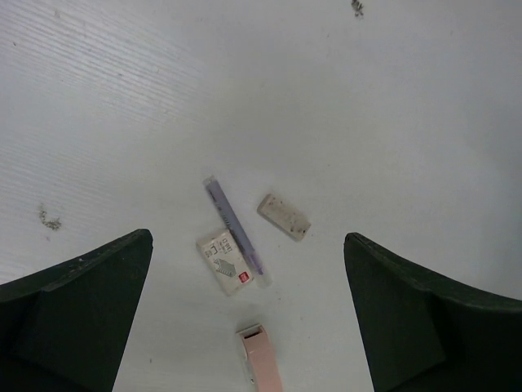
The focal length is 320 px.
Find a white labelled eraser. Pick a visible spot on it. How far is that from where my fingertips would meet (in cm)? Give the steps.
Where the fingertips would meet: pixel (246, 237), depth ≈ 14.9 cm
White labelled eraser: pixel (280, 212), depth ≈ 30.5 cm
Forward = object depth - fingertip depth = 30.5 - 14.9 = 15.6 cm
Right of the fingertips ≈ 2.7 cm
Down from the fingertips ≈ -0.6 cm
Total distance = sqrt(forward^2 + right^2 + down^2) = sqrt(15.6^2 + 2.7^2 + (-0.6)^2) = 15.8 cm
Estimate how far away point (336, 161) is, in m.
0.335
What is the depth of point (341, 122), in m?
0.334
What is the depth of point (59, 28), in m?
0.239
